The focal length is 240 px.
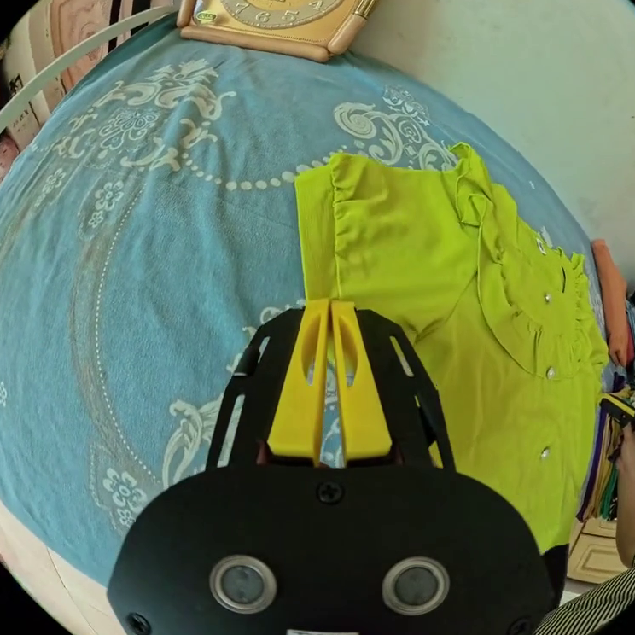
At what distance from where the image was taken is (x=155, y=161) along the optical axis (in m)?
0.17

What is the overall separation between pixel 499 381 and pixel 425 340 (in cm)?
11.7

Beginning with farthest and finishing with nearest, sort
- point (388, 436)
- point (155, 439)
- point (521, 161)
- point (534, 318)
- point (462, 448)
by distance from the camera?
1. point (521, 161)
2. point (534, 318)
3. point (462, 448)
4. point (155, 439)
5. point (388, 436)

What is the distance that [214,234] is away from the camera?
169 millimetres

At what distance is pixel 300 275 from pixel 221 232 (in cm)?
7.1

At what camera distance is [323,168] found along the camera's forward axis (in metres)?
0.20

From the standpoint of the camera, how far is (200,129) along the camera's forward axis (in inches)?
7.26

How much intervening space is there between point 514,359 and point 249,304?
0.946ft

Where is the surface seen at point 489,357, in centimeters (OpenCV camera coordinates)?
(18.0, 4.3, 21.0)

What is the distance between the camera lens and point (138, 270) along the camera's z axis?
0.490ft

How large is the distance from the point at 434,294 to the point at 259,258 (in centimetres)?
15.5

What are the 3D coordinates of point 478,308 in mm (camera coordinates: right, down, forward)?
(167, -9, 215)

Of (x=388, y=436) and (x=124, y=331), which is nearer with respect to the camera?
(x=388, y=436)

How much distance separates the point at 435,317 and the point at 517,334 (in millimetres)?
137

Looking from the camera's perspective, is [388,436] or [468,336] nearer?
[388,436]

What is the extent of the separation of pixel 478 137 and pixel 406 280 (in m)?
0.42

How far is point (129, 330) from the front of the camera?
0.14m

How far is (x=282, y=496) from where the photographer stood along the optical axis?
0.05 m

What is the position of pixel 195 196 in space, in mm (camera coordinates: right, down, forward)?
(-103, -100, 171)

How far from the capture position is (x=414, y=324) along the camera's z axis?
0.628 feet

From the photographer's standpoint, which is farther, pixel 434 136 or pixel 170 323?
pixel 434 136

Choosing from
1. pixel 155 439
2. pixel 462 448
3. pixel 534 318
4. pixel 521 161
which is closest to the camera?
pixel 155 439

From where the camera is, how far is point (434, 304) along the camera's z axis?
20.1cm
